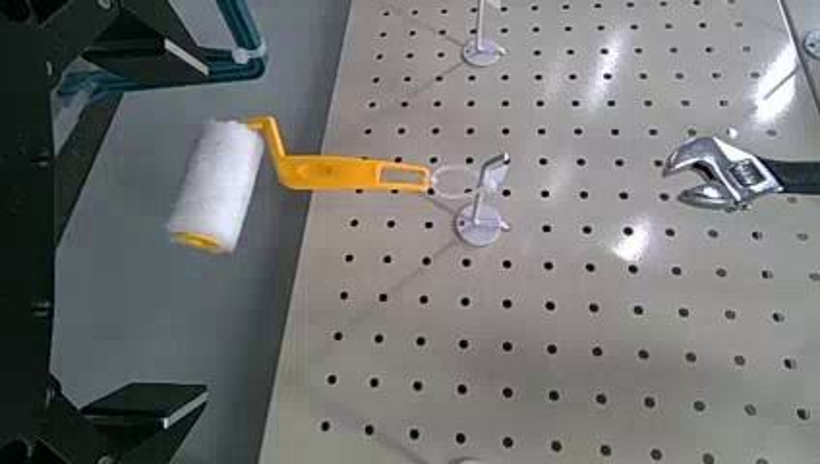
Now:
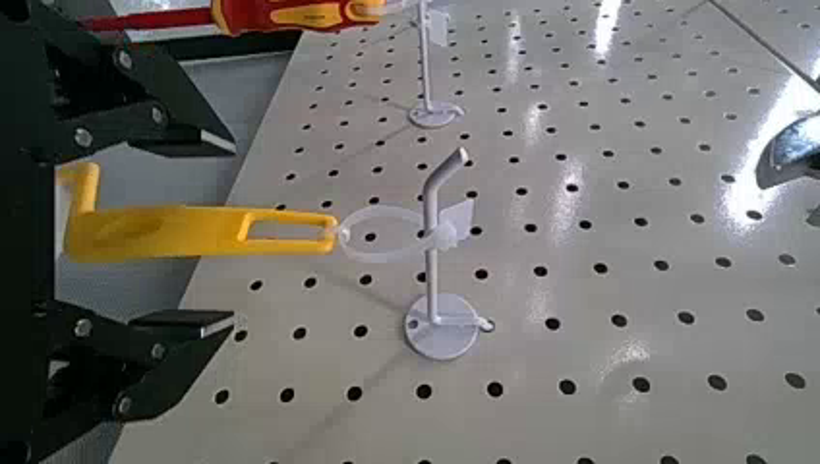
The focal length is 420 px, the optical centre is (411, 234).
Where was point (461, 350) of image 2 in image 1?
[489, 241]
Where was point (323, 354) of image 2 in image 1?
[407, 238]
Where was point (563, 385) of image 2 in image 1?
[546, 265]
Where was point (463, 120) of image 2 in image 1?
[505, 60]
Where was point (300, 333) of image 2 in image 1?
[391, 223]
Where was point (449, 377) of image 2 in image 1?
[481, 256]
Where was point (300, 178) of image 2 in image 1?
[380, 107]
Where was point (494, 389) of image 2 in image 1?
[506, 264]
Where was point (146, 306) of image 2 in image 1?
[275, 194]
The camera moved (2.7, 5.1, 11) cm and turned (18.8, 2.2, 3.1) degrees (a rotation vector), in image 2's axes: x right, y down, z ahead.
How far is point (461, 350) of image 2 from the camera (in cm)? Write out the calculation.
Same point in image 1: (489, 241)
Lens distortion: small
Without the rotation = (489, 241) rotated by (-18.8, -2.2, -3.1) degrees = (481, 380)
Disparity in y = 380 - 350 = 30 px
Pixels from centre = 380 - 234 = 146 px
Depth = (focal length * move down - pixels from centre * move ahead) / disparity = (420 * 5.1 - 146 * 11) / 30 = (2142 - 1606) / 30 = 536 / 30 = 17.9 cm
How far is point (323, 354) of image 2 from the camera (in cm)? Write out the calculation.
Same point in image 1: (407, 238)
Lens distortion: small
Without the rotation = (407, 238) rotated by (-18.8, -2.2, -3.1) degrees = (394, 382)
Disparity in x = 394 - 323 = 71 px
Pixels from centre = 394 - 411 = -17 px
Depth = (focal length * move right - pixels from centre * move ahead) / disparity = (420 * 2.7 - (-17) * 11) / 71 = (1134 - (-187)) / 71 = 1321 / 71 = 18.6 cm
